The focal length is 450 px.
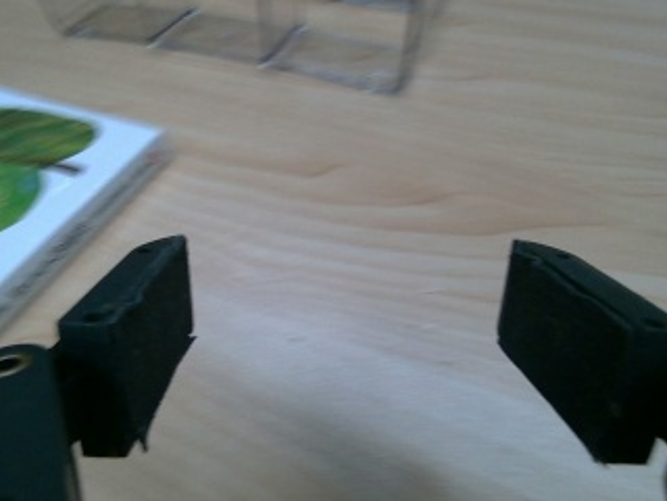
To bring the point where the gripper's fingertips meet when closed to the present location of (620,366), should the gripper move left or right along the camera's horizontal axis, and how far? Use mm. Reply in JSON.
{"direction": "right", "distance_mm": 40}

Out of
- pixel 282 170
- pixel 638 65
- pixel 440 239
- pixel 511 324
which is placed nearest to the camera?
pixel 511 324

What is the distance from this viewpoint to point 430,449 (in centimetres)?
13.4

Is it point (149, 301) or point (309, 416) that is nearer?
point (149, 301)

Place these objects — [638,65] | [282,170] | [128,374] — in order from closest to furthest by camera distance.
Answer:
[128,374], [282,170], [638,65]

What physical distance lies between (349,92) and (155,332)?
0.20 meters

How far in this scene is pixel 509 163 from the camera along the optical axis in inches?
8.34

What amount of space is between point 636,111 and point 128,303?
26.0cm

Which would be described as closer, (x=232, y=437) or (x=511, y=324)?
(x=511, y=324)

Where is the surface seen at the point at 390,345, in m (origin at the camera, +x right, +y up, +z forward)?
(0.019, -0.032, 0.155)

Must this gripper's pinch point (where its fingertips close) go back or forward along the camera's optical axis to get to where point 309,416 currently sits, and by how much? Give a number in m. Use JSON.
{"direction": "forward", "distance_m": 0.028}

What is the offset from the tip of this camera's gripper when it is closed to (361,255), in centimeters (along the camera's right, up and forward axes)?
(0.8, 0.4, 6.6)

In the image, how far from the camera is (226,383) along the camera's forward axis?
147 millimetres

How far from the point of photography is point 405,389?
146mm

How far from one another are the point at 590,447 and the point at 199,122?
219 mm

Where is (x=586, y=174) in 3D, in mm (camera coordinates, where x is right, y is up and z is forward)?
(112, 34, 207)

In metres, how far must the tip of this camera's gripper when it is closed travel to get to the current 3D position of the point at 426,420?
0.06

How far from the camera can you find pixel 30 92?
10.02 inches

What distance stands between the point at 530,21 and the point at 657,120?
111 millimetres

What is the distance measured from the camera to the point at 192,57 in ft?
0.90

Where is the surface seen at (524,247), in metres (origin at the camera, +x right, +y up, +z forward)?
(0.038, 0.001, 0.093)

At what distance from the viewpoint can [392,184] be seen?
20.4 cm

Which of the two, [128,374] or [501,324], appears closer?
[128,374]

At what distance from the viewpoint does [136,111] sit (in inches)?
9.50

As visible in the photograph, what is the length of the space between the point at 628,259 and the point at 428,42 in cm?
17.7

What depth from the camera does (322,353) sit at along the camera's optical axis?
15.3 cm

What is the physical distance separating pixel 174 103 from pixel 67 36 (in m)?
0.12
